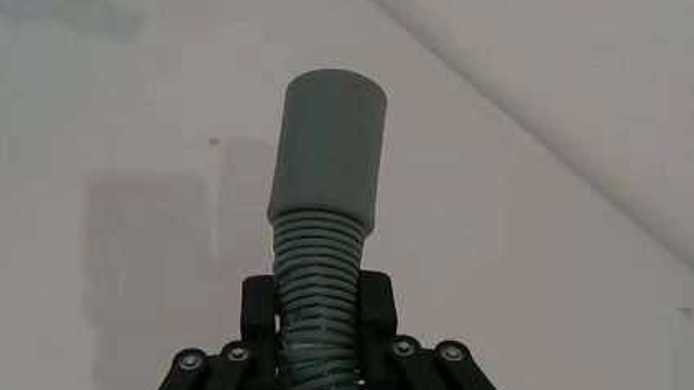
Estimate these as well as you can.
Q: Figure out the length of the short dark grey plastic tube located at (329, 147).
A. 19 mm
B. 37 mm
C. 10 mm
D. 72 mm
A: B
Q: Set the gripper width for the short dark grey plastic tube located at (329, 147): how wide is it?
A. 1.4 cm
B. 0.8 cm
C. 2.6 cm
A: C
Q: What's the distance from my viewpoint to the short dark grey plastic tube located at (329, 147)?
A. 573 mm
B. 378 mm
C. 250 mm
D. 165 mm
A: D
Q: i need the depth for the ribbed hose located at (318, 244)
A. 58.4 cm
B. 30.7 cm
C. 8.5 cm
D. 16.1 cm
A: D
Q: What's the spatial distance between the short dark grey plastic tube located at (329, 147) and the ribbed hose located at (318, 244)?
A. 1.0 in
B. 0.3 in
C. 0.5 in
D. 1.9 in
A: A
